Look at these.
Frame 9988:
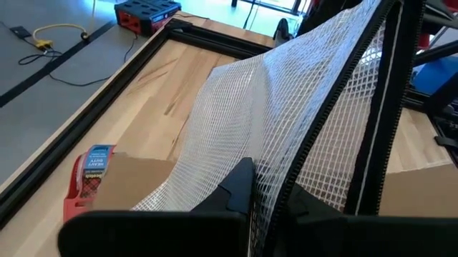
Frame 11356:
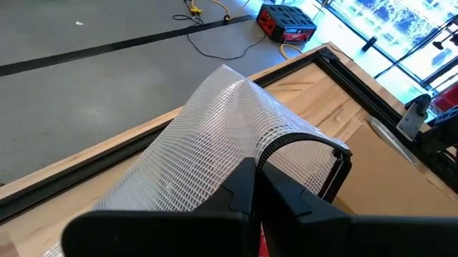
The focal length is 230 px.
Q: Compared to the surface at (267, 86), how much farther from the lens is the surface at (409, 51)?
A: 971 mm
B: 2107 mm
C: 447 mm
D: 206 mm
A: B: 2107 mm
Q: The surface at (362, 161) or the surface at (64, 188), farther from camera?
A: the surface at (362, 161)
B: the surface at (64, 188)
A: A: the surface at (362, 161)
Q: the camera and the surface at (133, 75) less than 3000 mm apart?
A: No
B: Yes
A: B: Yes
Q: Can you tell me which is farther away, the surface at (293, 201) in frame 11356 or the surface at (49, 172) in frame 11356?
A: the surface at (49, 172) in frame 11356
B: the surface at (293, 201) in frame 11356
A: A: the surface at (49, 172) in frame 11356
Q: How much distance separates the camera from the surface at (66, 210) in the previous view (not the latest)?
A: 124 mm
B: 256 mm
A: B: 256 mm
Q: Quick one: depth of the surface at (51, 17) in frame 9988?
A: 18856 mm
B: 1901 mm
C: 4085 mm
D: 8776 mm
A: B: 1901 mm
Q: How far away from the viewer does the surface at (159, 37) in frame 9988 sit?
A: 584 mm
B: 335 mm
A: A: 584 mm
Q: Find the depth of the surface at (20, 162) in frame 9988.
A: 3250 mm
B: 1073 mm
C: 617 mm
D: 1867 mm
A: B: 1073 mm
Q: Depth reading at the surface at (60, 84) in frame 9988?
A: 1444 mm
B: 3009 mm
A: A: 1444 mm
